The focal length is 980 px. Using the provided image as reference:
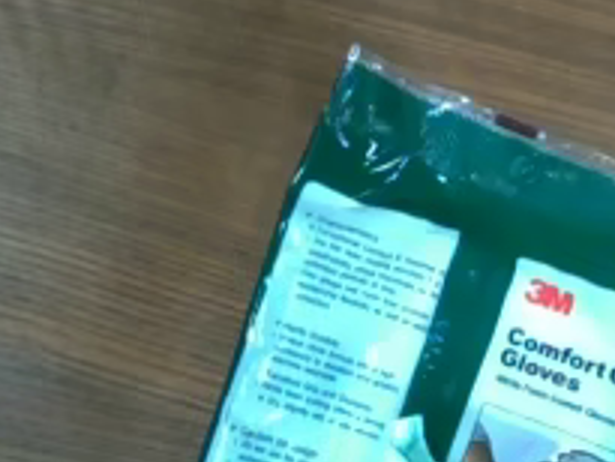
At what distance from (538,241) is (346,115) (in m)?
0.072

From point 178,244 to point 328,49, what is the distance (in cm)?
8.0

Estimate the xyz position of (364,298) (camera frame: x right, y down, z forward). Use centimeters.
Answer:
(1.7, 2.0, 29.7)

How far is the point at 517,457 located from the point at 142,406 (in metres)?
0.116

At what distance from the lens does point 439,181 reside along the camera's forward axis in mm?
306

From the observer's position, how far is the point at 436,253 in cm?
30.1

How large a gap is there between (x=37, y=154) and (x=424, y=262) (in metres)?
0.125

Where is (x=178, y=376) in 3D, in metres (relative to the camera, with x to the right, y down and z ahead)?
(-0.040, 0.045, 0.304)

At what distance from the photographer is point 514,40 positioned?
32.7 centimetres

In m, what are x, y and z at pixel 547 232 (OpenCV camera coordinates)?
(0.076, 0.000, 0.308)

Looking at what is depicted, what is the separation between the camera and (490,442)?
0.298 m

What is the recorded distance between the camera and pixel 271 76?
12.46 inches

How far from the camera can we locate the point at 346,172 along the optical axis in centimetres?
30.4

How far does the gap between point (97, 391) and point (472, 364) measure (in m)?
0.115

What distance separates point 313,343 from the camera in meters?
0.294

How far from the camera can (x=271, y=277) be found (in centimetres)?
29.7

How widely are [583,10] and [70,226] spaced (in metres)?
0.186

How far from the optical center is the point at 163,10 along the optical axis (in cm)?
31.5
